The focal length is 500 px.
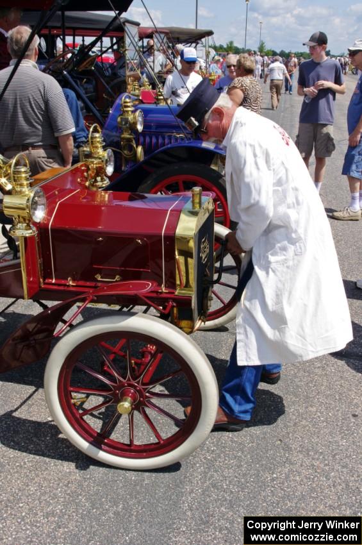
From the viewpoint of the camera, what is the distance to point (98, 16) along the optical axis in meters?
12.1

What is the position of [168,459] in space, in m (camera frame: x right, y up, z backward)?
(-0.05, -0.73, -1.95)

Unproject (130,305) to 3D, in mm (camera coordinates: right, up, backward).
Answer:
(-225, -147, -2217)

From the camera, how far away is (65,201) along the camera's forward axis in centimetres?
217

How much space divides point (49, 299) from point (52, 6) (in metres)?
1.20

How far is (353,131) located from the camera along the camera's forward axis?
15.3ft

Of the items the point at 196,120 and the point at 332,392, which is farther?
the point at 332,392

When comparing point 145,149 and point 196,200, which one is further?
point 145,149

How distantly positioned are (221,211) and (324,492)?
7.85ft

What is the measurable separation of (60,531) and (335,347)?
1.24 m

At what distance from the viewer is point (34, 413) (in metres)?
2.36

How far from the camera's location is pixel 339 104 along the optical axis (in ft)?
57.1

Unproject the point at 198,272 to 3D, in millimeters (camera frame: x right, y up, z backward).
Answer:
(73, 1, -2111)

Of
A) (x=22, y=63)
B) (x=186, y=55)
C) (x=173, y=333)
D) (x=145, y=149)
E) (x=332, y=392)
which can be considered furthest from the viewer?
(x=186, y=55)

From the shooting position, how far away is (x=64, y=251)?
6.77 ft

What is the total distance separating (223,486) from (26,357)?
99 cm

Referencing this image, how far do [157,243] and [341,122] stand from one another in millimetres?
12284

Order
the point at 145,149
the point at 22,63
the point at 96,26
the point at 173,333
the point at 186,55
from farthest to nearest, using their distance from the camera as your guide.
the point at 96,26 > the point at 186,55 > the point at 145,149 > the point at 22,63 > the point at 173,333

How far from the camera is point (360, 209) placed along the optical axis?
17.7 feet

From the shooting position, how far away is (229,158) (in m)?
1.92

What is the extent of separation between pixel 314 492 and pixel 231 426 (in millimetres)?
450

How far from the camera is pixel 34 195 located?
6.17ft

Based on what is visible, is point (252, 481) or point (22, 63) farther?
point (22, 63)
